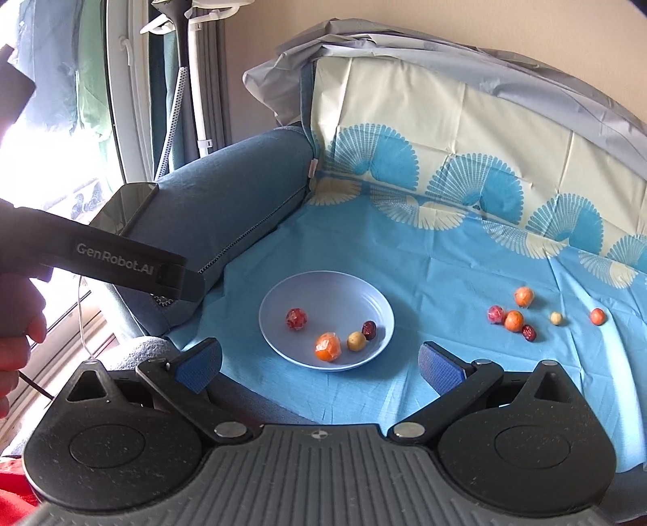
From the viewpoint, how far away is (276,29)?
31.26 inches

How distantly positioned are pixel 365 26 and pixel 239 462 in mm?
912

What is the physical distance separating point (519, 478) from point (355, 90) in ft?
2.725

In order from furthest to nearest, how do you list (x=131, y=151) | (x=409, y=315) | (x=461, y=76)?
(x=131, y=151) > (x=461, y=76) > (x=409, y=315)

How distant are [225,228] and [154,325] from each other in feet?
0.704

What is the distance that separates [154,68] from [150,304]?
0.868 m

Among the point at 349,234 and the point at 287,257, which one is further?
the point at 349,234

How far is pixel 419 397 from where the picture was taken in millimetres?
349

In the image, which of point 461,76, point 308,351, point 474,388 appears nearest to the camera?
point 474,388

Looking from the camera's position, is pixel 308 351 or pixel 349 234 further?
pixel 349 234

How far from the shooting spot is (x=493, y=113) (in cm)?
58.4

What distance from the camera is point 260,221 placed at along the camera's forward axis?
614 millimetres

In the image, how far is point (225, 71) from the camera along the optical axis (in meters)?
0.941

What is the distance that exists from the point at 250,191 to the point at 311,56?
1.501ft

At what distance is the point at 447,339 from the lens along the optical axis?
42.8 centimetres

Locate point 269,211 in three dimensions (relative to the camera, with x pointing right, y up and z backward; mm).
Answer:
(-112, 129, -644)

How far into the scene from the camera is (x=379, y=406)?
0.342m

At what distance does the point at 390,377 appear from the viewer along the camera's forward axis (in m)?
0.376

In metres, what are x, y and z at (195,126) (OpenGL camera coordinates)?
(-0.444, 0.509, -0.915)

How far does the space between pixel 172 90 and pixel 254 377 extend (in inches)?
35.03

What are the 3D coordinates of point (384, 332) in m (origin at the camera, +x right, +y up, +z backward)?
(0.089, -0.087, -0.418)

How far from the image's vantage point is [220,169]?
53.7cm
